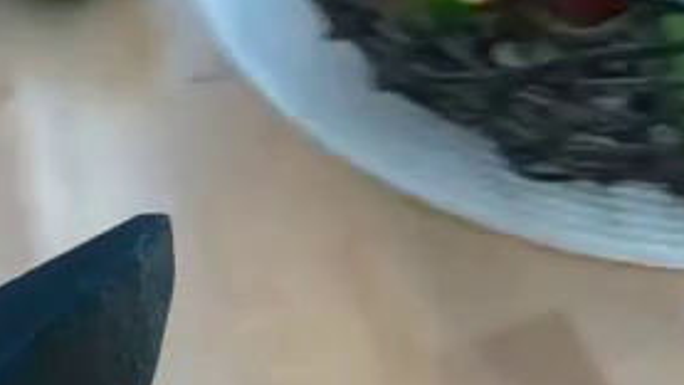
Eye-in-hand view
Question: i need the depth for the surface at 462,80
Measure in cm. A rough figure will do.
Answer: Depth: 20 centimetres.

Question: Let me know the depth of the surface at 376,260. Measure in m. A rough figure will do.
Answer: Estimated at 0.24 metres.

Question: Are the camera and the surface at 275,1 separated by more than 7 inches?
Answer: yes

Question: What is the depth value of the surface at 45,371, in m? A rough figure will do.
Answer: Around 0.08 metres.

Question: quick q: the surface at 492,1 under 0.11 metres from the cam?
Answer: no

